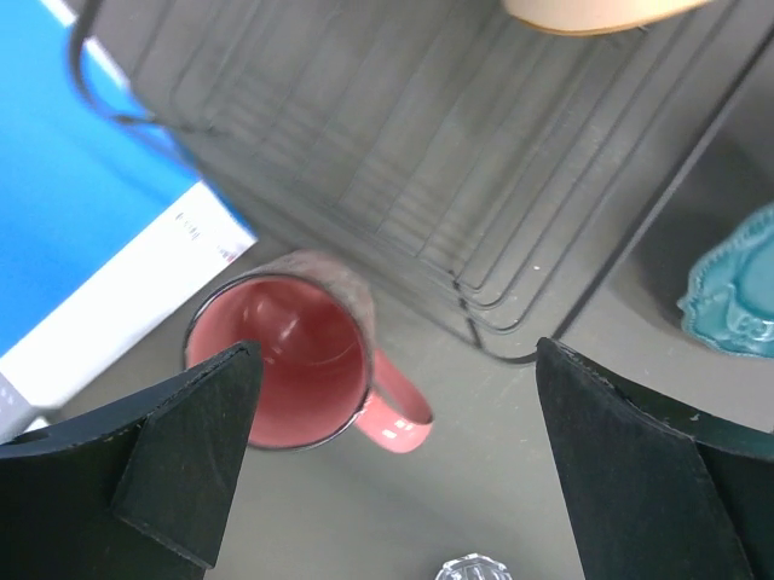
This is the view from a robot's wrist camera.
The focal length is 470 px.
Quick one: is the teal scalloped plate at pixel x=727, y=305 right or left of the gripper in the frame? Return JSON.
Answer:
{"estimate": "right"}
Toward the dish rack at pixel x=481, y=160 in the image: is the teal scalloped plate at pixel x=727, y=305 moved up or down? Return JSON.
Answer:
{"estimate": "up"}
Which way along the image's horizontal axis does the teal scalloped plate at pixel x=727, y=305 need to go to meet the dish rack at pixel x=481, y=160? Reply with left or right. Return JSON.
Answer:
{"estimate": "left"}
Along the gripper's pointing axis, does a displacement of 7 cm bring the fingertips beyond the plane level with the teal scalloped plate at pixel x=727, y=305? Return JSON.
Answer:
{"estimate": false}
